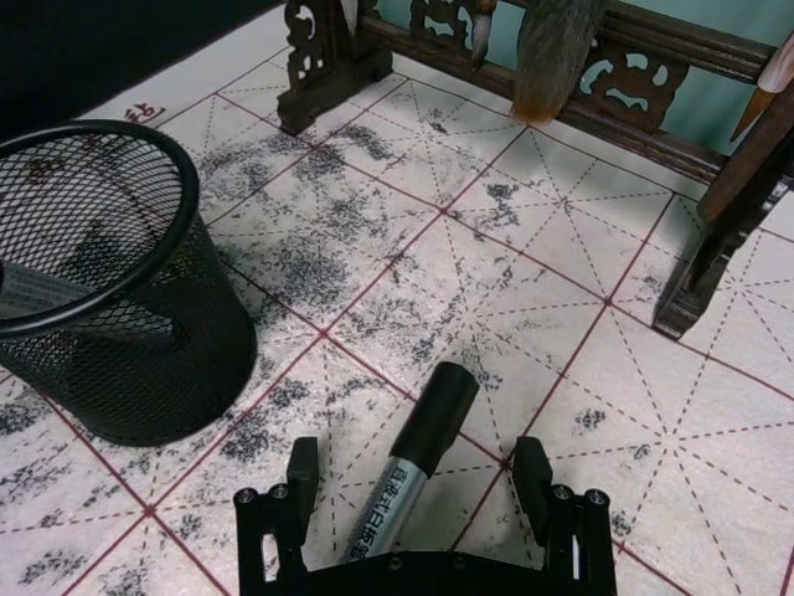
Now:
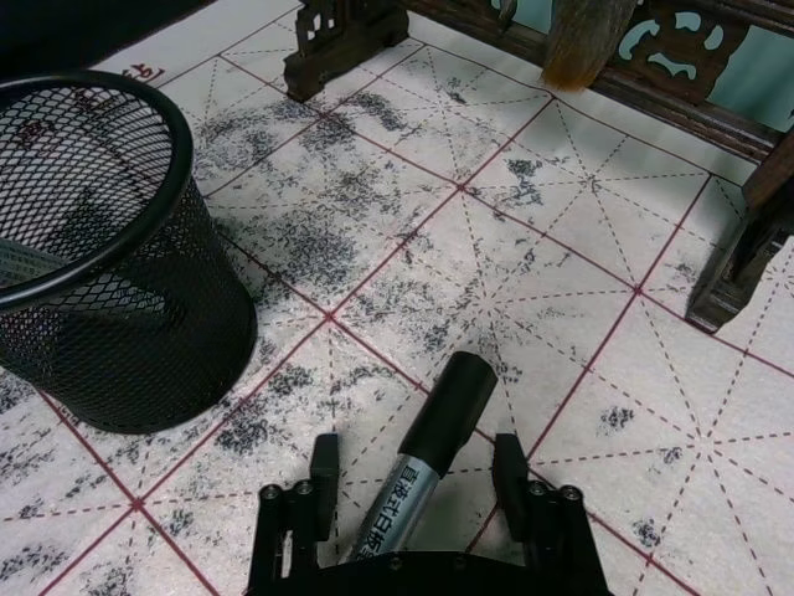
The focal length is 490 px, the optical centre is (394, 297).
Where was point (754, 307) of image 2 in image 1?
[715, 314]
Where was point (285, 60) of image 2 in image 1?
[279, 97]
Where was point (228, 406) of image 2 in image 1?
[232, 419]
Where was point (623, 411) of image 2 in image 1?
[595, 413]
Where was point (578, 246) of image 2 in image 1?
[553, 262]
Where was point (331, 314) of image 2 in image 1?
[325, 332]
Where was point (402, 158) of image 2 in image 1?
[389, 185]
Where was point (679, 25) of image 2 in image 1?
[630, 64]
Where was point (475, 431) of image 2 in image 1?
[459, 435]
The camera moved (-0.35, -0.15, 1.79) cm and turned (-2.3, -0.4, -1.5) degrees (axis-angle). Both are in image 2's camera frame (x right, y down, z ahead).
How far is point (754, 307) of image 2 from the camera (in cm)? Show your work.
In image 1: (715, 314)
Lens distortion: small
Without the rotation = (715, 314) rotated by (2.3, 0.4, 1.5) degrees = (719, 303)
Shift in x = 719 - 754 = -35 px
Pixels from centre = 719 - 394 = 325 px
Depth = (focal length * move right - pixels from centre * move ahead) / shift = (490 * (-0.35) - 325 * 1.79) / (-35) = (-171.5 - 581.75) / (-35) = -753.25 / (-35) = 21.5 cm
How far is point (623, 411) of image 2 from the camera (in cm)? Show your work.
In image 1: (595, 413)
Lens distortion: small
Without the rotation = (595, 413) rotated by (2.3, 0.4, 1.5) degrees = (594, 398)
Shift in x = 594 - 623 = -29 px
Pixels from centre = 594 - 394 = 200 px
Depth = (focal length * move right - pixels from centre * move ahead) / shift = (490 * (-0.35) - 200 * 1.79) / (-29) = (-171.5 - 358) / (-29) = -529.5 / (-29) = 18.3 cm
